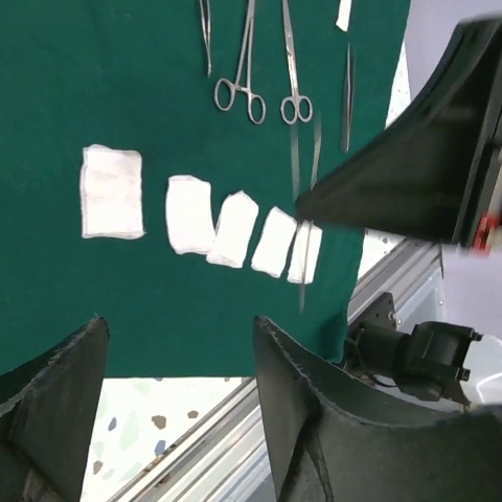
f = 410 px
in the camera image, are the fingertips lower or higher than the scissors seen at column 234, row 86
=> lower
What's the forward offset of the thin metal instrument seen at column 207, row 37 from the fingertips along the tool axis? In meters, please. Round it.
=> 0.30 meters
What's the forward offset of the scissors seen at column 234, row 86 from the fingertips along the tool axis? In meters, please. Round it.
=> 0.29 meters
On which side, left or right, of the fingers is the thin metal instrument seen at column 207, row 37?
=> right
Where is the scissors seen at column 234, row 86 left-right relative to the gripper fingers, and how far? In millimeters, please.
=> right: 40 millimeters
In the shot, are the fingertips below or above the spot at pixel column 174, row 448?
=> above
